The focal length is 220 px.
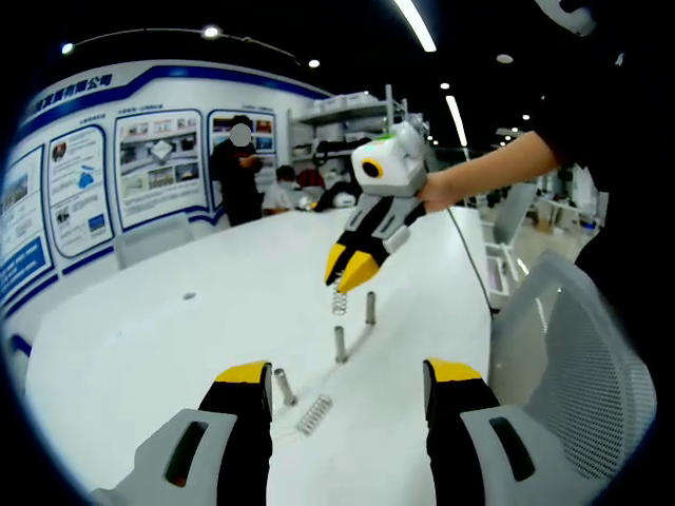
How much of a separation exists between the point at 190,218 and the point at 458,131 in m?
5.475

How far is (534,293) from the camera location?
0.805 ft

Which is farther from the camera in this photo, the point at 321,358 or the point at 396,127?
the point at 321,358

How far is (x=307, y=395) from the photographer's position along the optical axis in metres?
0.230

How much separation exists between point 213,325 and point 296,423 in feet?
0.829

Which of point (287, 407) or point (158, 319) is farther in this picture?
point (158, 319)

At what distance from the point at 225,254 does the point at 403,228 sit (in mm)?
676

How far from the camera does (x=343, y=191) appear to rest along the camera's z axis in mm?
1487

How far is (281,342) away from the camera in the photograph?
0.322 metres

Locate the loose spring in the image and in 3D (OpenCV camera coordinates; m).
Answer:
(314, 414), at (-0.031, 0.172, 0.201)

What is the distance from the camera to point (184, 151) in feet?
5.129

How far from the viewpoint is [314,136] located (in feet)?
9.918

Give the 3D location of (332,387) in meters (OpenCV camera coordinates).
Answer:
(-0.013, 0.158, 0.242)

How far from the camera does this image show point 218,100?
1.674 m

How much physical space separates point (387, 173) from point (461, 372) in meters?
0.205

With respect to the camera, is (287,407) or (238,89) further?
(238,89)

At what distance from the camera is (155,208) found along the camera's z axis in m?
1.460

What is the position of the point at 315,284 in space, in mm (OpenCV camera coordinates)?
(-60, 57, 494)
